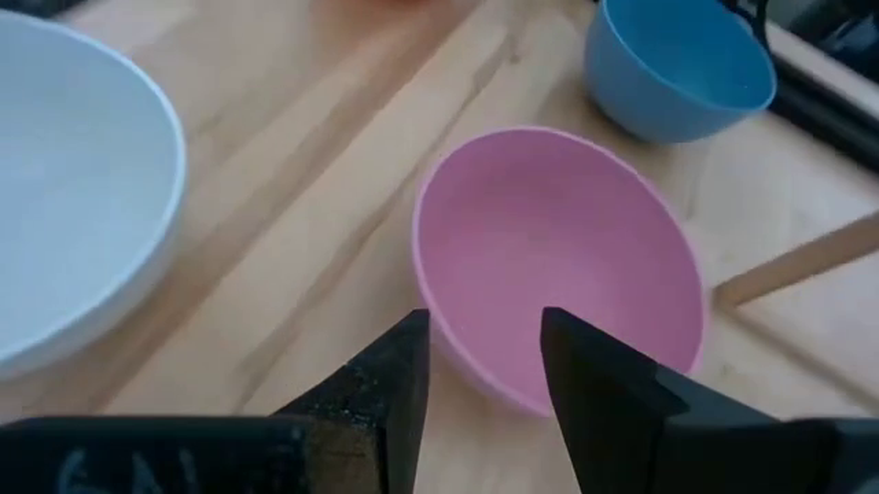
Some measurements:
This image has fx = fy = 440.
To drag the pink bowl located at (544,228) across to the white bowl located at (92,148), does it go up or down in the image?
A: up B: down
A
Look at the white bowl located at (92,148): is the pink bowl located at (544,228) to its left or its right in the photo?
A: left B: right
B
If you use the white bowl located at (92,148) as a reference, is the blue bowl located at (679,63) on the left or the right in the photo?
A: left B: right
B
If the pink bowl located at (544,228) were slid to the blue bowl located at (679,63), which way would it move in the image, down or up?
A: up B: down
A
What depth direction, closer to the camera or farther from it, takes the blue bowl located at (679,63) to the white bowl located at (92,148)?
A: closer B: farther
A
